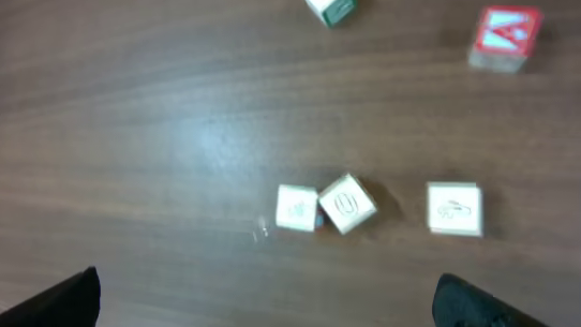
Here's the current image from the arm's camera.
sensor-to-red cube @ (506,38) distance (m):
0.227
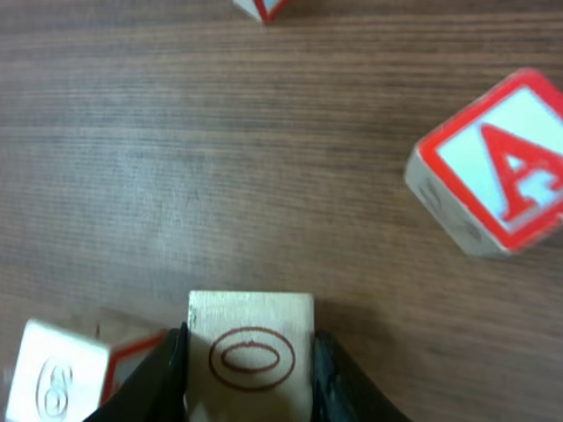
sensor-to-cube @ (515,164) distance (m):
0.083
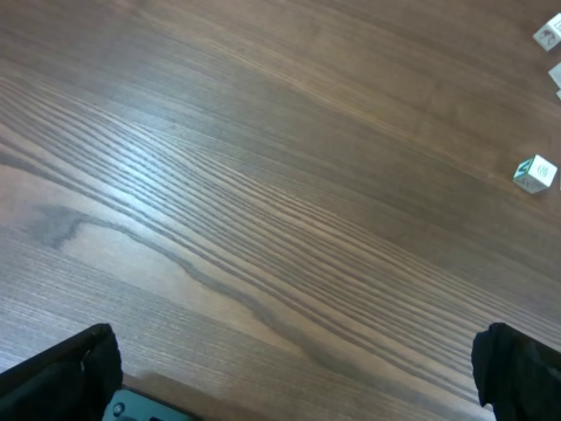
sensor-to-spot at pixel (209,25) distance (m):
0.463
